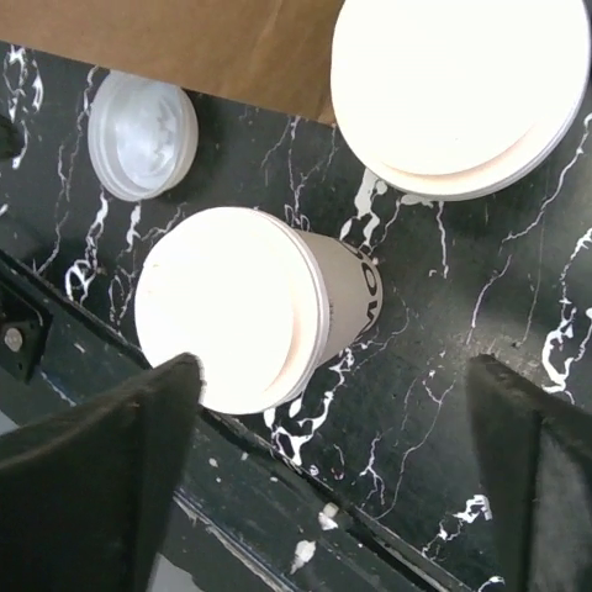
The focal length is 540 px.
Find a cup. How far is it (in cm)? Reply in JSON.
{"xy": [258, 292], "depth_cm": 21.1}
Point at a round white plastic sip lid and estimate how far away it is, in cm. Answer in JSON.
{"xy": [141, 116], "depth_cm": 37.0}
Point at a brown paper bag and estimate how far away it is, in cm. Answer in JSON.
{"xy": [243, 49], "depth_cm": 22.7}
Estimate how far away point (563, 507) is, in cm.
8.4
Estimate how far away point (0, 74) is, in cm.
43.6
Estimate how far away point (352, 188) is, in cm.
32.0
